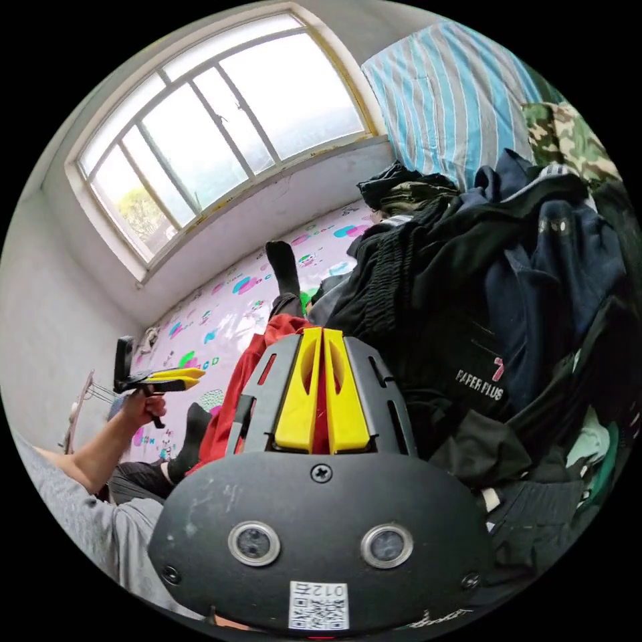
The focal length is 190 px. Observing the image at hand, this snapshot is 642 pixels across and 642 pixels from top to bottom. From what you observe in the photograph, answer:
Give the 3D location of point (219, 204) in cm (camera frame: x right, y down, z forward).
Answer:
(-102.8, -123.4, 149.6)

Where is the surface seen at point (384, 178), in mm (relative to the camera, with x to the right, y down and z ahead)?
(387, -900, 899)

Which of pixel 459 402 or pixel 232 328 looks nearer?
pixel 459 402

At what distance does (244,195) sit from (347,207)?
102.8cm

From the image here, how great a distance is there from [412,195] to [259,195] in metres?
1.41

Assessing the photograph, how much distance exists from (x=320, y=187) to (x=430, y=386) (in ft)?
6.52

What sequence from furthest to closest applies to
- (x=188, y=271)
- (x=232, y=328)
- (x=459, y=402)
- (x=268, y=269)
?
1. (x=188, y=271)
2. (x=268, y=269)
3. (x=232, y=328)
4. (x=459, y=402)

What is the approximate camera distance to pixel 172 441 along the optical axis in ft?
2.20

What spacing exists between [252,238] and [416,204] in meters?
1.58

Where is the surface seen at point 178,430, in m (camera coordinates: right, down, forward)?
(-0.726, 0.526, 0.704)

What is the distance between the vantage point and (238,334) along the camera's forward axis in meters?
0.99

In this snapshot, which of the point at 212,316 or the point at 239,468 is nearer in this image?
the point at 239,468

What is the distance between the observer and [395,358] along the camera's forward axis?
1.122ft

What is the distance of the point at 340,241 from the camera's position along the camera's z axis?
4.029ft

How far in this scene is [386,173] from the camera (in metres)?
0.94

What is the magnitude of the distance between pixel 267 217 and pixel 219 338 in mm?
1323

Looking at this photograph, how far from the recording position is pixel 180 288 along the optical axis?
1850 mm

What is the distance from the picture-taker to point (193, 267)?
5.740 feet

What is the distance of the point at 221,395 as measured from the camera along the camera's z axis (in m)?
0.74

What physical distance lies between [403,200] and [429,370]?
98.9 centimetres

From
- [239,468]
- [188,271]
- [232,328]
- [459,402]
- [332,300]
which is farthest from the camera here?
[188,271]

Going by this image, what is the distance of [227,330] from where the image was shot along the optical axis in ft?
3.50
